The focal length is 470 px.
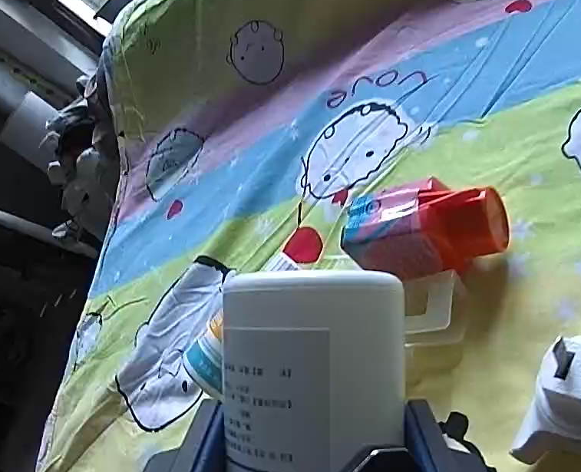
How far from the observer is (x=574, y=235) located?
0.683ft

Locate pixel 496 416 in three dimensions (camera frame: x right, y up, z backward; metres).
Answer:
(0.093, -0.080, -0.187)

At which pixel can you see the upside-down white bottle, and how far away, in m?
(313, 376), 0.093 m

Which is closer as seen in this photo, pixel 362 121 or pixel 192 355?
pixel 192 355

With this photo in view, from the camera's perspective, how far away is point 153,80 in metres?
0.634

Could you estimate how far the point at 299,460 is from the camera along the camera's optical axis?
0.090m

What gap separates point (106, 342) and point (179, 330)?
14.0 centimetres

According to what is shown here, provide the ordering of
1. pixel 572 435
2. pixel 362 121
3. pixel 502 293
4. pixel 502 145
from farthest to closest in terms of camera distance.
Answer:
pixel 362 121 > pixel 502 145 > pixel 502 293 > pixel 572 435

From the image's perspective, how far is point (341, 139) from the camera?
1.285 feet

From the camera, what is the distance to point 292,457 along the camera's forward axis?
0.295 ft

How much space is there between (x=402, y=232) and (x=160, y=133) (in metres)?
0.496

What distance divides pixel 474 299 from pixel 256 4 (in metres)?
0.460

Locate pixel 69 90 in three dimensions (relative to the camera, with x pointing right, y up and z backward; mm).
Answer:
(-698, 474, -1330)

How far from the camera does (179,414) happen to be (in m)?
0.346

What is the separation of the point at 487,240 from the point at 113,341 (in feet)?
1.346

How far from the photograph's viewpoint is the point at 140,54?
634 millimetres

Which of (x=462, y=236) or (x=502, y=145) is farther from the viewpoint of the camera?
(x=502, y=145)

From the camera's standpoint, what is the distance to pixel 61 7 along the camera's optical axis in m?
1.241
